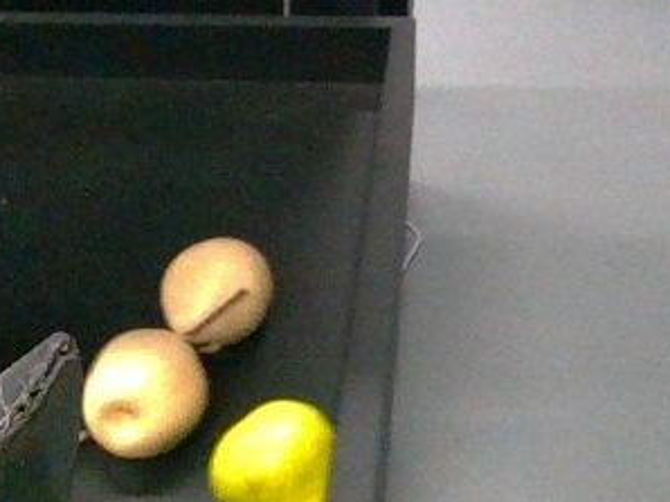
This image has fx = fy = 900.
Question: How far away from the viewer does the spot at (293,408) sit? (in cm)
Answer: approx. 53.2 centimetres

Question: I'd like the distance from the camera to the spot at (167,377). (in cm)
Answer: approx. 57.2 centimetres

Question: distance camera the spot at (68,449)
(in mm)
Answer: approx. 98 millimetres

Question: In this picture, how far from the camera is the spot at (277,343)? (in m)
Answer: approx. 0.677 metres

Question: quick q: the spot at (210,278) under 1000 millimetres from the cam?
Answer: yep

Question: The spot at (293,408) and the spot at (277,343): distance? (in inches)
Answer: approx. 5.8 inches

